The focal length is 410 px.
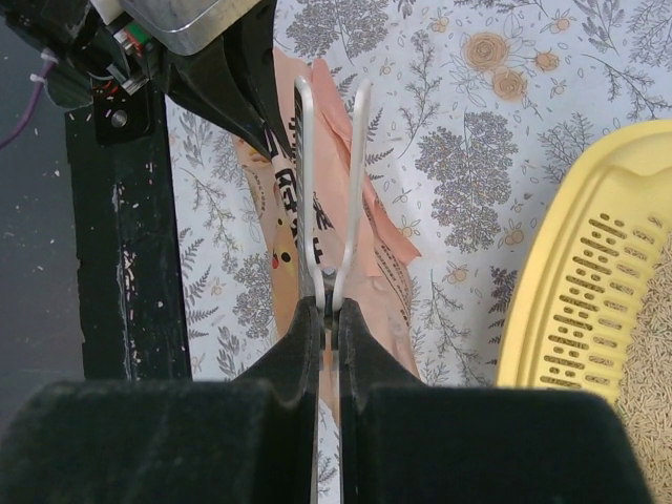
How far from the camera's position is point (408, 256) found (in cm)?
37.4

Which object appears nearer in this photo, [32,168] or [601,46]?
[601,46]

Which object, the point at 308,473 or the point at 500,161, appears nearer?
the point at 308,473

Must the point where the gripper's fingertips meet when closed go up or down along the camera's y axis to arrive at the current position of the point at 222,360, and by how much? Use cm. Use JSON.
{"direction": "down", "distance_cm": 8.2}

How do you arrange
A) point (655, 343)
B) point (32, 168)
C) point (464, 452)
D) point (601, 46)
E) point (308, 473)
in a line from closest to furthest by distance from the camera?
point (464, 452), point (308, 473), point (655, 343), point (601, 46), point (32, 168)

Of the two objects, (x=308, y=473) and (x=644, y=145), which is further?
(x=644, y=145)

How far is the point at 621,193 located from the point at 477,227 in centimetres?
12.2

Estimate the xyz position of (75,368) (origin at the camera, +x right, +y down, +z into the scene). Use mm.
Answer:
(-278, 119, 434)

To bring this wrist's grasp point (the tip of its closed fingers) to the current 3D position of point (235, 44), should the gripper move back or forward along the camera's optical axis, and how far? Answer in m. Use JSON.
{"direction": "forward", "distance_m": 0.035}

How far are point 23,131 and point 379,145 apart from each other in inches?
16.93

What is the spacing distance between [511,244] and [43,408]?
37.3 centimetres

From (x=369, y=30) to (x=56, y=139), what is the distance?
1.242 ft

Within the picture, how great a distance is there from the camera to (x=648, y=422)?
0.309m

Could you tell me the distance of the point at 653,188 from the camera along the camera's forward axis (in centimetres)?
25.8

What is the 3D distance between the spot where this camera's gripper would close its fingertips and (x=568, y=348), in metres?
0.189

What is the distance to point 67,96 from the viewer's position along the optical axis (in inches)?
19.03

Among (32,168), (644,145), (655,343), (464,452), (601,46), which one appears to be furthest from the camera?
(32,168)

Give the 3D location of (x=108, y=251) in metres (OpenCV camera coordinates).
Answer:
(-0.247, -0.006, 0.444)

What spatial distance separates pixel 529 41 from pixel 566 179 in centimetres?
17.9

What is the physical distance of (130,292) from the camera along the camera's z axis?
0.434 m

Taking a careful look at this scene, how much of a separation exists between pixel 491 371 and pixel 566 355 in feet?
0.327

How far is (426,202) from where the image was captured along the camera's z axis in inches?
14.98

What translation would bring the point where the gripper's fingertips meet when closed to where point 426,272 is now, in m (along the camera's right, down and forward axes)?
(0.083, -0.005, 0.223)

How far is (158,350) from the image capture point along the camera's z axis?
420 mm

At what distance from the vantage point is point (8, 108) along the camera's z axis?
499 millimetres

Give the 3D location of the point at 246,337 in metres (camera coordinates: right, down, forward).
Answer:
(-0.087, 0.078, 0.400)

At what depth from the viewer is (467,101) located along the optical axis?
385 millimetres
